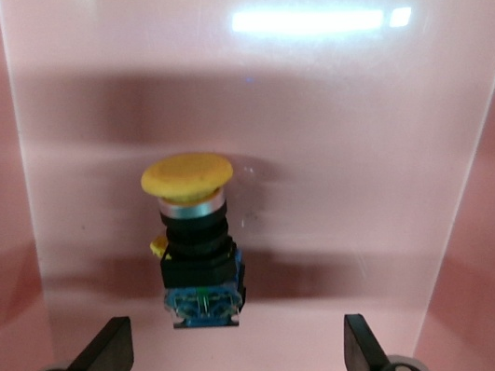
Sideways distance, fingertips to the button seen at 193,243? No need to be exact.
2 centimeters left

